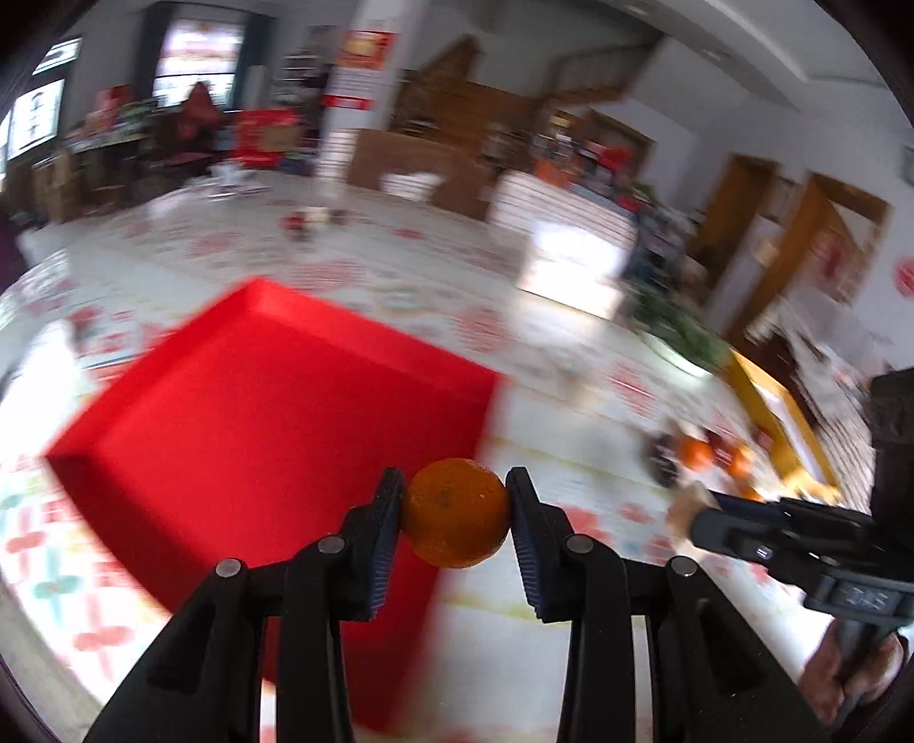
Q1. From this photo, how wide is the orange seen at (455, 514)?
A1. about 0.035 m

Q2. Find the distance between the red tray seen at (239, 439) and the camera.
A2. about 0.186 m

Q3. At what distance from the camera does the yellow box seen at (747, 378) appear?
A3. about 0.477 m

